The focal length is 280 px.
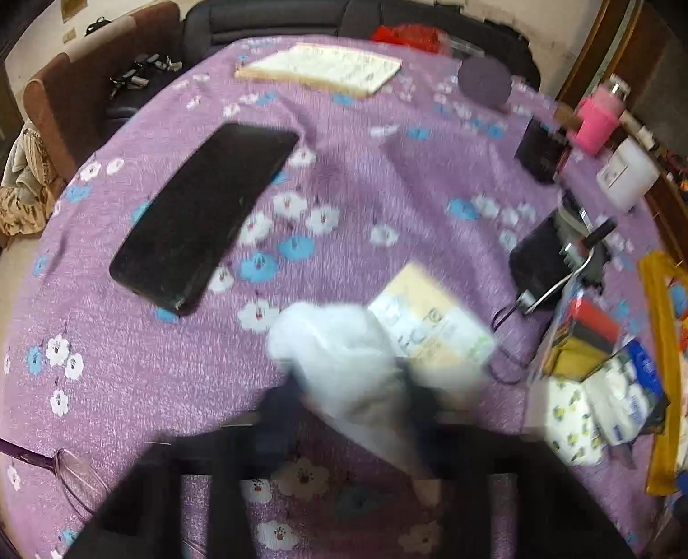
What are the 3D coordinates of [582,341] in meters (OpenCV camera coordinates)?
(0.142, 0.035, 0.116)

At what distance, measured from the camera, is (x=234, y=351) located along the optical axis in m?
0.13

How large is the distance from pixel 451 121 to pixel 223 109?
25.5 centimetres

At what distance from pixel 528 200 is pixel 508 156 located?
6.9 cm

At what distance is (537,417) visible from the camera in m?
0.11

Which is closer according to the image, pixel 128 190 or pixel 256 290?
pixel 256 290

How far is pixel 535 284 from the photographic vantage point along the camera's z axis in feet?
0.49

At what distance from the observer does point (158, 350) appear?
0.12m

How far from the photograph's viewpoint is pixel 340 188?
186mm

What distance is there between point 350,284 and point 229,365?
79 mm

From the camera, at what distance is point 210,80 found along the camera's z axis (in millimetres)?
275

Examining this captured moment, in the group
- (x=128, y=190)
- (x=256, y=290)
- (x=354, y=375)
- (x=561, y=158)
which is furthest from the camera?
(x=561, y=158)

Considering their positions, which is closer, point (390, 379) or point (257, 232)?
point (390, 379)

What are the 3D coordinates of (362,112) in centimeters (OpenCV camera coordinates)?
(1.8, -17.5, 25.1)

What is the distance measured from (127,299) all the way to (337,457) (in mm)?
151

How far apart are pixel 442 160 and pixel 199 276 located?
213 mm

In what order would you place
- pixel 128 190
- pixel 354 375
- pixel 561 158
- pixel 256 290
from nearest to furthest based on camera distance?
pixel 354 375, pixel 256 290, pixel 128 190, pixel 561 158

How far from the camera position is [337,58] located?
13.06 inches

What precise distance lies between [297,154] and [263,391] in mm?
163

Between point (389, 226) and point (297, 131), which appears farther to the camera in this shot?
point (297, 131)

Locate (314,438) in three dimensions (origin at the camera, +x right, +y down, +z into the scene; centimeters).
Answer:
(-1.4, 7.5, 11.6)

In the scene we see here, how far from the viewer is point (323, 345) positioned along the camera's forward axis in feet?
0.34

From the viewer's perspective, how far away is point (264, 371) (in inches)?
5.06
